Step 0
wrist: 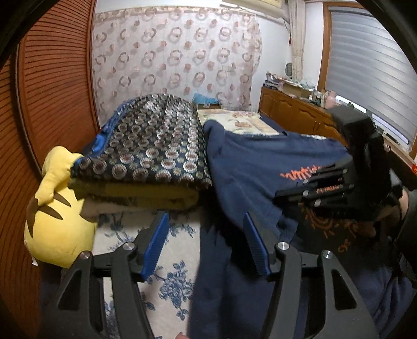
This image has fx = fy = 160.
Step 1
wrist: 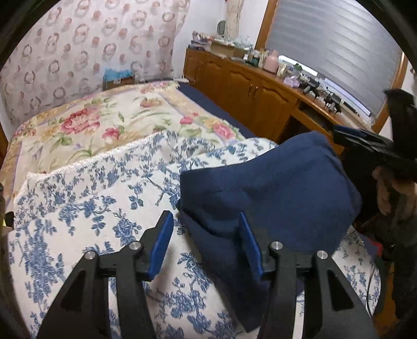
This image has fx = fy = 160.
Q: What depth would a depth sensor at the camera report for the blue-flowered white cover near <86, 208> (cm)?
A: 14.3
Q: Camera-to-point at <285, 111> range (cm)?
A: 103.8
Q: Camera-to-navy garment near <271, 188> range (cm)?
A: 15.6
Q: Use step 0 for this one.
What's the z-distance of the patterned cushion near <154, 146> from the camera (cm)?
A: 18.7
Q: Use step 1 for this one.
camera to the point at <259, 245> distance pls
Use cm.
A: 7.7
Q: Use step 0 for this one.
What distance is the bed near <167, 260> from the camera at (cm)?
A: 13.8
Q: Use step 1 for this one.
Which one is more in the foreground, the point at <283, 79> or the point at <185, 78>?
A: point at <283, 79>
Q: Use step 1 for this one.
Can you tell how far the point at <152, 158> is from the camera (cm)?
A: 48.3
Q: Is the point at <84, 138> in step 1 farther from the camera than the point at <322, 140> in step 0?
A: Yes
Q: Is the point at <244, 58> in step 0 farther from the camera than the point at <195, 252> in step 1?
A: Yes
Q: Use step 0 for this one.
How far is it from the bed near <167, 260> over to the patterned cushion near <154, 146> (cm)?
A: 13.2
